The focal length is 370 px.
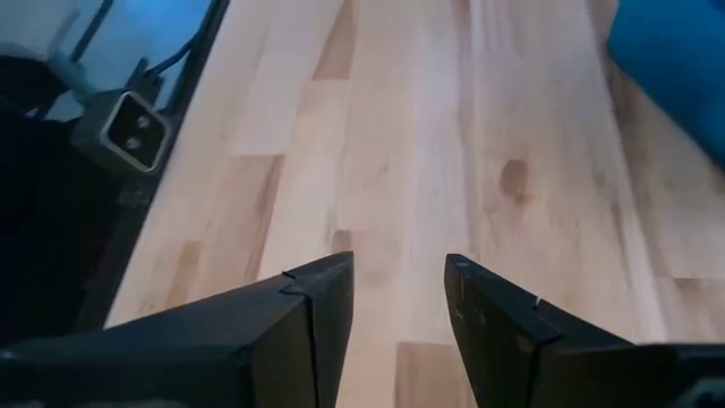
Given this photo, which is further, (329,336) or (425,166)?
(425,166)

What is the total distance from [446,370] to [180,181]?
0.223 m

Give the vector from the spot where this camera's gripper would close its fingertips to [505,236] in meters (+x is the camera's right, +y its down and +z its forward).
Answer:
(0.070, 0.000, 0.105)

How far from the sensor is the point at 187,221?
0.253 metres

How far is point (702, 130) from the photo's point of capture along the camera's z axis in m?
0.214

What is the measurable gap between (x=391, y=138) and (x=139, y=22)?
31.0 cm

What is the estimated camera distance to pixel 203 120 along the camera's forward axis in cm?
29.4

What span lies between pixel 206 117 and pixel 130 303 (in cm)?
14.9

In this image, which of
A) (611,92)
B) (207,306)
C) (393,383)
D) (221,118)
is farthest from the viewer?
(221,118)

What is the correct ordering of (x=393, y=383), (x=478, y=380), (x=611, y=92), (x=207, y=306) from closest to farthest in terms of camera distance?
(x=207, y=306) < (x=478, y=380) < (x=393, y=383) < (x=611, y=92)

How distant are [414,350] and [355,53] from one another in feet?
0.757

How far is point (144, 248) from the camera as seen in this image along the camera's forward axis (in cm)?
24.9

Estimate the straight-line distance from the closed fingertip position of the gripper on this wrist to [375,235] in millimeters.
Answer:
118

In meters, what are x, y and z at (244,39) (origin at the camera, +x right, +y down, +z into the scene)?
(-0.114, -0.152, 0.332)

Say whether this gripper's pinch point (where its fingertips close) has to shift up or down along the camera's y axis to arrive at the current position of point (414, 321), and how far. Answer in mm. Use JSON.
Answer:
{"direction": "down", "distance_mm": 45}

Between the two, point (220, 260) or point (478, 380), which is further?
point (220, 260)

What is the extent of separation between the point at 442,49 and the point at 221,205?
0.674 ft

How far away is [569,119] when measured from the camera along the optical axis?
24.2cm

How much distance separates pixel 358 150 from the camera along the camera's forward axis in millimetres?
257

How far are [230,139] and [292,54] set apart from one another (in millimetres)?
94

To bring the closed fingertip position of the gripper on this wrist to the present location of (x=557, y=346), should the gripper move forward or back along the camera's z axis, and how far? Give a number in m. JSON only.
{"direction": "back", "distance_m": 0.053}

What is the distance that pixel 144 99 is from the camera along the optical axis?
26.6 cm

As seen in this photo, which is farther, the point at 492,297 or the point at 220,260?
the point at 220,260

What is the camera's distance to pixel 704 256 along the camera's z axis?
192mm

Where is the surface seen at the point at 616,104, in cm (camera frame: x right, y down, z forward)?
(16.5, -6.7, 24.1)

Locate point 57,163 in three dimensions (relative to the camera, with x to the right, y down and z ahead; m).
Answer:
(-0.257, -0.034, 0.298)

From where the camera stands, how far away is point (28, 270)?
0.256 metres
